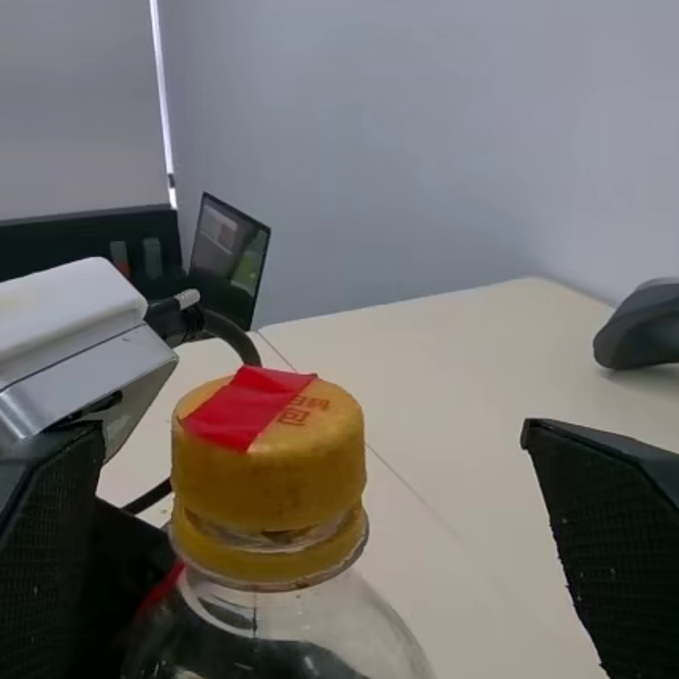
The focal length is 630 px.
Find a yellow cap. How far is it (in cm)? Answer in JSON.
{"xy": [272, 511], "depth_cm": 7.9}
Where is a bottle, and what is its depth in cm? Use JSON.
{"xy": [265, 654], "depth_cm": 9.2}
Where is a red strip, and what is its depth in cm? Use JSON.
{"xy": [254, 397], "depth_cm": 9.6}
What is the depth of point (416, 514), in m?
0.385
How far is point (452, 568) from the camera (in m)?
0.343
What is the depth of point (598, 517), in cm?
8.2
